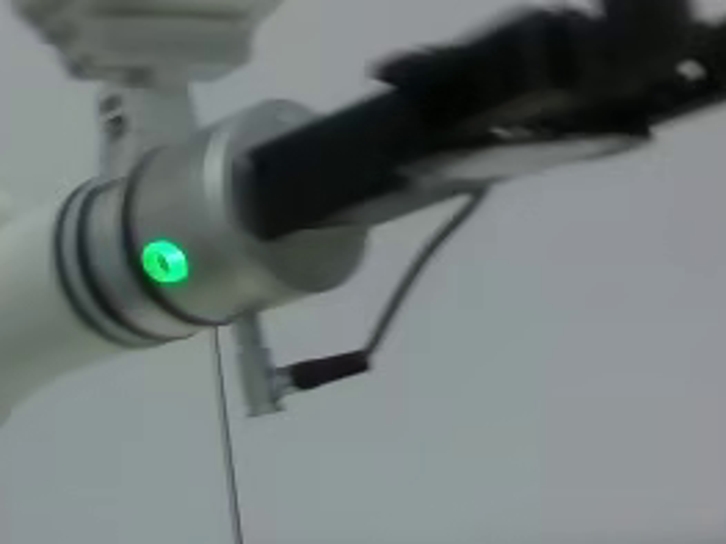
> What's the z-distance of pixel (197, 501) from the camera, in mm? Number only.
828
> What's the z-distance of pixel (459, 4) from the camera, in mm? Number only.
834
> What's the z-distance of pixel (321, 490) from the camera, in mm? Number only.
841
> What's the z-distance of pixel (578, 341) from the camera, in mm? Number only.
862
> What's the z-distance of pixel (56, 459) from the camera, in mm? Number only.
811
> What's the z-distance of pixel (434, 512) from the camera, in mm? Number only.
855
